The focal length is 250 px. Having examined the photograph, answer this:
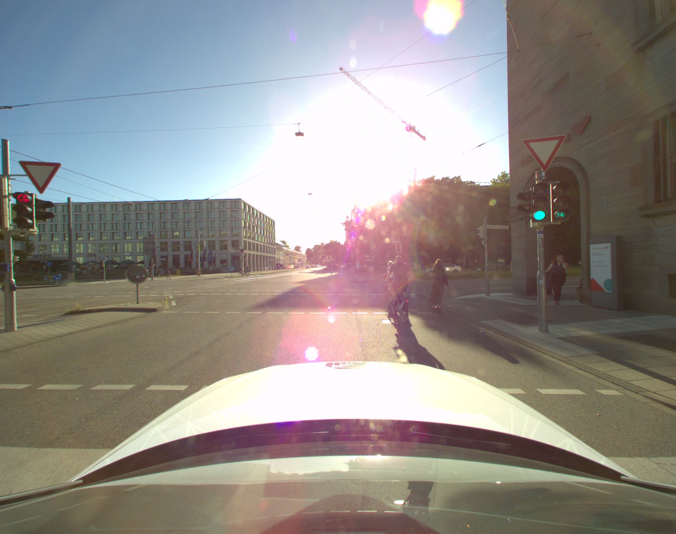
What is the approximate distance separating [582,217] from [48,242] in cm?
12335

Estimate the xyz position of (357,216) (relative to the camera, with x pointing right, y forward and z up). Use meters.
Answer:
(2.81, 47.00, 8.97)

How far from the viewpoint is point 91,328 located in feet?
20.4

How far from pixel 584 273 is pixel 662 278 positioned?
192cm

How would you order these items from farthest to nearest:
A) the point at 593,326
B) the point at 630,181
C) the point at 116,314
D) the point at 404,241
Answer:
the point at 404,241
the point at 116,314
the point at 630,181
the point at 593,326

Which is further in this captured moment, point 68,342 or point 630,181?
point 630,181

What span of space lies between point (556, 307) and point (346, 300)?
23.2 feet

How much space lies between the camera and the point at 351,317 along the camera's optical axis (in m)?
7.45

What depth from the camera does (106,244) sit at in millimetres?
79463

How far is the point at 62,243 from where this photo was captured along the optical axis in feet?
261

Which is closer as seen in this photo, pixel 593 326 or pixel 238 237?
pixel 593 326

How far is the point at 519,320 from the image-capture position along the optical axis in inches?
259

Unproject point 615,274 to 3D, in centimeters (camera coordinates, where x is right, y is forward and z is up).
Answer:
(718, 665, -24)

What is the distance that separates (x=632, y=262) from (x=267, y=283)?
19.9 m

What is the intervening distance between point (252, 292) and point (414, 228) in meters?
30.3

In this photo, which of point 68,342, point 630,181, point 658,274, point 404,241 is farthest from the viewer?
point 404,241

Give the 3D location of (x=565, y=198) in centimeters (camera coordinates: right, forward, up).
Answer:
(459, 523, 138)

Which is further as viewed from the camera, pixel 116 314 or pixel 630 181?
pixel 116 314

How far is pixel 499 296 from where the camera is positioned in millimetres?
10545

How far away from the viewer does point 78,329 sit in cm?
610

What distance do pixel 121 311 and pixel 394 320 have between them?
8.71 metres

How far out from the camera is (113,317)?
24.1 ft

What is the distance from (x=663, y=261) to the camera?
19.4ft
